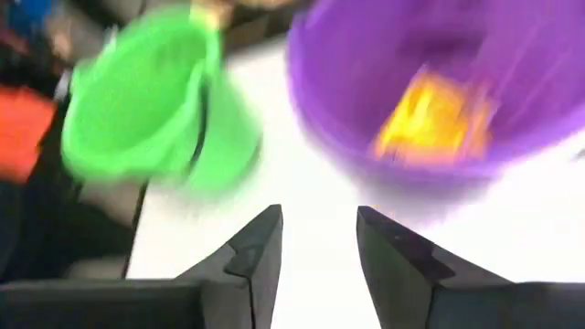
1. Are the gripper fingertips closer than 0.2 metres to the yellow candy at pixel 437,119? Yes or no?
yes
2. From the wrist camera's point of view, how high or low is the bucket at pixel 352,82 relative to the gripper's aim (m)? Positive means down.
-0.035
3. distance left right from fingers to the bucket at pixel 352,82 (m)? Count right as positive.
0.034
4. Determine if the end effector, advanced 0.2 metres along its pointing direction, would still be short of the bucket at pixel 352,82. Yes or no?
no
